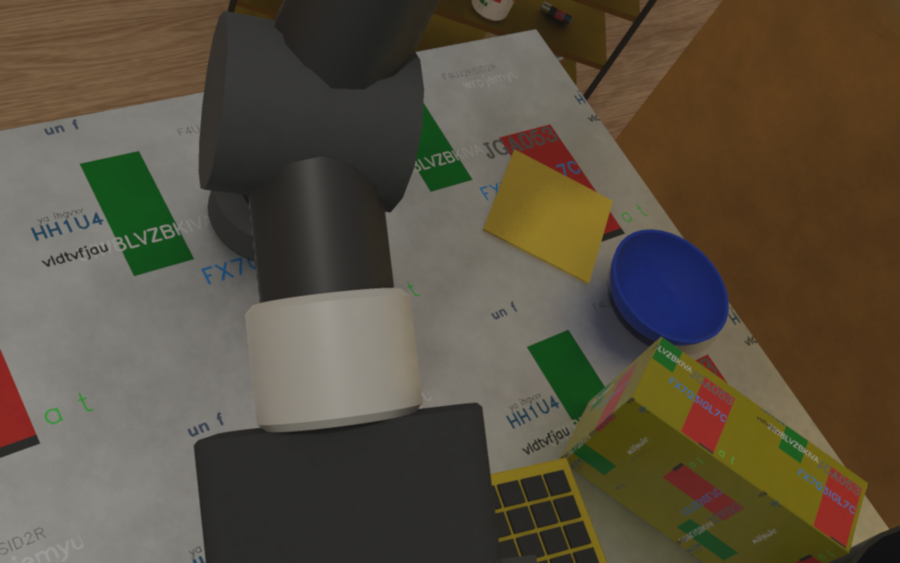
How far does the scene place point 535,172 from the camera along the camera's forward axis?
873mm

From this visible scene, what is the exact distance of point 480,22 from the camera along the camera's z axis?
194.8 centimetres

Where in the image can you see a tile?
(549, 216)

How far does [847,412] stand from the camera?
119.6 cm

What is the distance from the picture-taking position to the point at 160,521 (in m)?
0.61

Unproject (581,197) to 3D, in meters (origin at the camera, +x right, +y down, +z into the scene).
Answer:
(0.116, -0.074, 0.877)

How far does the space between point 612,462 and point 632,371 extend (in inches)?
2.62

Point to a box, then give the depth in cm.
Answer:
(713, 466), 65.1 cm

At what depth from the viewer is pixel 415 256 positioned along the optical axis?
2.561ft

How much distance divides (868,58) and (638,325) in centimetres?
47.6

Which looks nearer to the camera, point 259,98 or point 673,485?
point 259,98

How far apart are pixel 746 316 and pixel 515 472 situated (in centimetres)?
68.1

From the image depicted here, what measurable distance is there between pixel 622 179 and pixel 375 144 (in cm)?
58.4

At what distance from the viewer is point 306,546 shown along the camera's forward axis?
352mm

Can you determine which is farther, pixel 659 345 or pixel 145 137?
pixel 145 137

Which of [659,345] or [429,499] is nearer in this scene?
[429,499]

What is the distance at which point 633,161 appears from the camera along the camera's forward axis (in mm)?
1364

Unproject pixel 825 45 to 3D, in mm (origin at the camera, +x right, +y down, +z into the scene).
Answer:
(410, -257, 1083)

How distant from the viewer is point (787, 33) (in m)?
1.12
